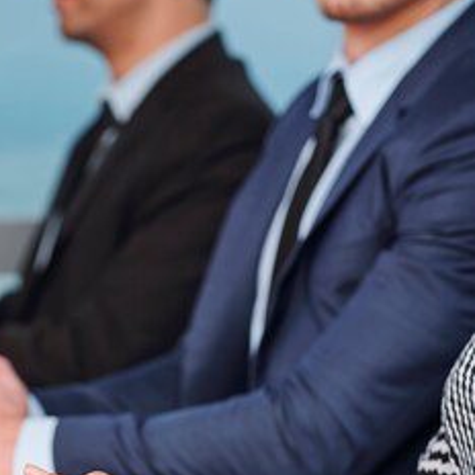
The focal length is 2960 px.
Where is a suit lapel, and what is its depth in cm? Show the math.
Pixel: (146, 125)
Edge pixels: (46, 271), (220, 39)
Size in pixels = sqrt((220 - 46)^2 + (271 - 39)^2) = 290 px
Physical size ≈ 31.9 cm
Distance = focal length * physical size / size in pixels = 2960 * 31.9 / 290 = 325.6 cm
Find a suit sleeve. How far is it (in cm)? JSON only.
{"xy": [115, 293], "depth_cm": 314.7}
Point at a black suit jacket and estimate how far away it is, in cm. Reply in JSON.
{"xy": [119, 234], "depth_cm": 327.0}
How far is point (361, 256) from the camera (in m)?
2.680
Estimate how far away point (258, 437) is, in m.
2.631
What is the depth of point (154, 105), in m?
3.266
